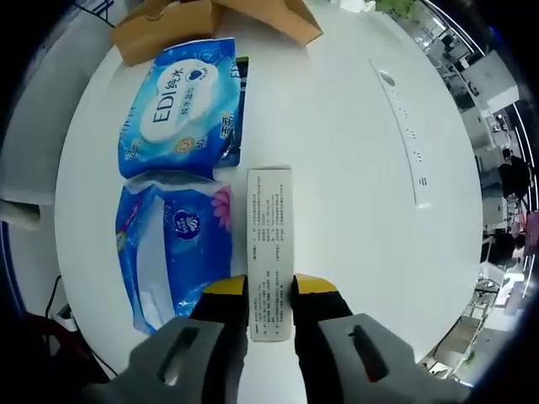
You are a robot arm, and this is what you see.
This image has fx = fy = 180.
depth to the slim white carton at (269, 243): 10.1 centimeters.
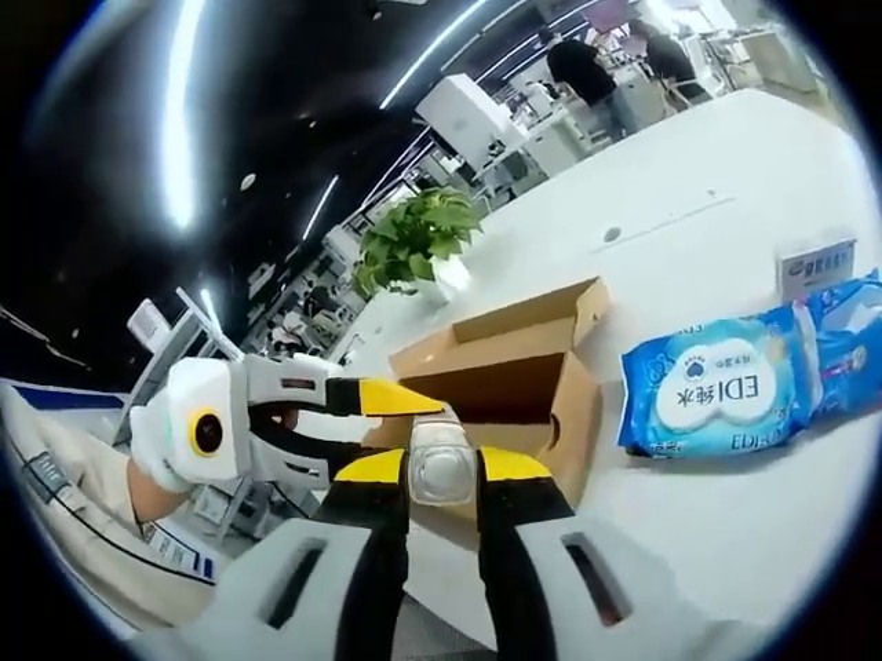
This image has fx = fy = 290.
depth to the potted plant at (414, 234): 67.8 centimeters.
